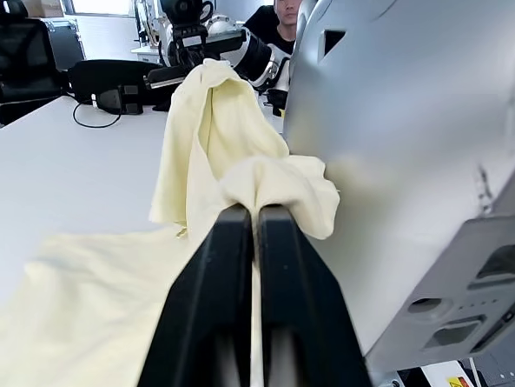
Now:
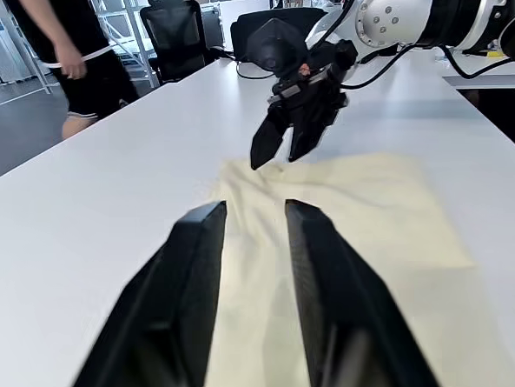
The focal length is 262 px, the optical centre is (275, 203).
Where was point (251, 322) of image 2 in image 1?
[30, 367]
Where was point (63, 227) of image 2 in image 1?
out of view
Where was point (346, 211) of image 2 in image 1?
[136, 265]
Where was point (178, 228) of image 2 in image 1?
on the gripper
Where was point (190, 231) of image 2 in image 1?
on the gripper
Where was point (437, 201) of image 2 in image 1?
hidden
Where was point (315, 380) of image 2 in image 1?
on the gripper
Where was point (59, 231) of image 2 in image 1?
out of view
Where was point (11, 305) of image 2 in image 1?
out of view
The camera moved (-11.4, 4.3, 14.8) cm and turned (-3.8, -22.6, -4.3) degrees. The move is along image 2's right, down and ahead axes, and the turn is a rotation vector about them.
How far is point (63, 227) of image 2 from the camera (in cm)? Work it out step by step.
Same point in image 1: out of view, so can't triangulate
Estimated depth ~ 29.4 cm
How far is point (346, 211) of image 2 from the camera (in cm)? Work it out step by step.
Same point in image 1: (136, 265)
Lens distortion: small
Without the rotation = (136, 265) rotated by (3.8, 22.6, 4.3) degrees = (248, 235)
Disparity in x = 248 - 346 = -98 px
Pixels from centre = 248 - 275 = -27 px
Depth = (focal length * move right - pixels from centre * move ahead) / disparity = (262 * (-11.4) - (-27) * 14.8) / (-98) = (-2986.8 - (-399.6)) / (-98) = -2587.2 / (-98) = 26.4 cm
